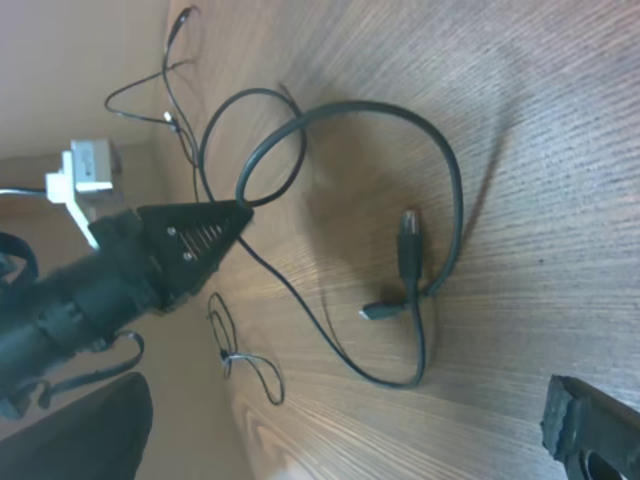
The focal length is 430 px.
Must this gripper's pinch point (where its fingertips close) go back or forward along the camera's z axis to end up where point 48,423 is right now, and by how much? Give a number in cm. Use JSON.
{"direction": "back", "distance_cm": 2.3}

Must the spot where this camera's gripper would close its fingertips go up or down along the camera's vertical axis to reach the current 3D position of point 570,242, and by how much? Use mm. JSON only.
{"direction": "up", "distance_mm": 34}

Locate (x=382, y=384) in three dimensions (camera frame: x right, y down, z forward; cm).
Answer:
(4.6, 10.7, 31.5)

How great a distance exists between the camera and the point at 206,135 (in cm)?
55.7

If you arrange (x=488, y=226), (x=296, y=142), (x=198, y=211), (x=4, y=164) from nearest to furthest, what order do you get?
(x=488, y=226) < (x=198, y=211) < (x=296, y=142) < (x=4, y=164)

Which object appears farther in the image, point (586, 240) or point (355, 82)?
point (355, 82)

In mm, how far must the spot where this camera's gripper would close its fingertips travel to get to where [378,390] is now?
246

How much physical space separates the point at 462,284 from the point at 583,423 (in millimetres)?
139

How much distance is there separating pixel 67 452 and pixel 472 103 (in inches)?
7.02

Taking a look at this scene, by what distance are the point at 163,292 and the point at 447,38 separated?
232 mm

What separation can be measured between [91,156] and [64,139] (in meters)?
0.624

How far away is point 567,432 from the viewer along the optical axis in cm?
8.5

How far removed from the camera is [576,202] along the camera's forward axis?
15.0 centimetres

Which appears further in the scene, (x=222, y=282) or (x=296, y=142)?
(x=222, y=282)

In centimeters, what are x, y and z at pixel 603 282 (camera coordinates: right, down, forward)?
(10.3, 1.5, 14.9)

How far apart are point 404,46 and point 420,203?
7.9cm

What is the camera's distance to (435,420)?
0.876 feet

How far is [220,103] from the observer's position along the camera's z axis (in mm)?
476

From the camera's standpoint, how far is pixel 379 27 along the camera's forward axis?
0.221 m

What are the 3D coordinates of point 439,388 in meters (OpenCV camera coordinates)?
(0.072, 0.089, 0.255)

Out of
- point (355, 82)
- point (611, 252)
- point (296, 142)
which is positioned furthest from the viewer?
point (296, 142)

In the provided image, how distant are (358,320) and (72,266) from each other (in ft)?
0.640

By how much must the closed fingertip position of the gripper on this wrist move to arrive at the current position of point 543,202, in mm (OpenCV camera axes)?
(80, -49, 68)

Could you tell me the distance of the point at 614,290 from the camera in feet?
0.478

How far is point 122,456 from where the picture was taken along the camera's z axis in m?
0.087

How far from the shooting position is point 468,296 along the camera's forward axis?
213mm

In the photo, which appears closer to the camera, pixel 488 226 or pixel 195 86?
pixel 488 226
